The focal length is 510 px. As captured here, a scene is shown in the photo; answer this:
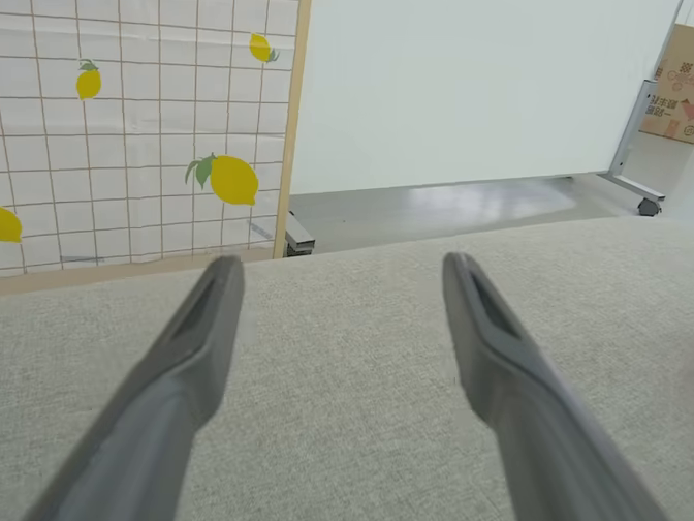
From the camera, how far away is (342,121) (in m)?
1.037

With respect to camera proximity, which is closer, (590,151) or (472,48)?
(472,48)

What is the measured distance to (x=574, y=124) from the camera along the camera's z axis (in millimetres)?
1398

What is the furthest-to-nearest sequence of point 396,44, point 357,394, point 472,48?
point 472,48 → point 396,44 → point 357,394

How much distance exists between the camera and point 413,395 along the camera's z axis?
240mm

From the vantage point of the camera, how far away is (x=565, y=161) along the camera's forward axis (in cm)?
146.0

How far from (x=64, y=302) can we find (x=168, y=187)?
1.688 ft

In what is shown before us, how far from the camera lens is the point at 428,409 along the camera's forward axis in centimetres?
23.3

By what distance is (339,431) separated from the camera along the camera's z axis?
0.701 feet

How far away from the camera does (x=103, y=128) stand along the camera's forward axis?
0.661 metres

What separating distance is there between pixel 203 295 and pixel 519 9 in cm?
122.8

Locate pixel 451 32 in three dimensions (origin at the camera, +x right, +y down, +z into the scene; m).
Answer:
(0.219, -0.483, 1.052)

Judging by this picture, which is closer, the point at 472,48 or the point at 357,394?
the point at 357,394

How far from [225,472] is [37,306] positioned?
15.0 centimetres

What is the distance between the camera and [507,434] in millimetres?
75

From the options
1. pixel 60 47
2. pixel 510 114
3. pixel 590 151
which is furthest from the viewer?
pixel 590 151

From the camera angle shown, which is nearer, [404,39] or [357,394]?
[357,394]

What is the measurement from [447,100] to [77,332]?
3.428 feet

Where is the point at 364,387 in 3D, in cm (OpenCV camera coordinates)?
(0.7, 5.8, 23.8)

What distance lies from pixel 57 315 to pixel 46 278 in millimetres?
559

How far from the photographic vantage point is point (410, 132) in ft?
3.734

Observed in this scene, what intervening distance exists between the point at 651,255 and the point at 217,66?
0.574m

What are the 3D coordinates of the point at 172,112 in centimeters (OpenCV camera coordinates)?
(-24.8, -21.1, 69.3)
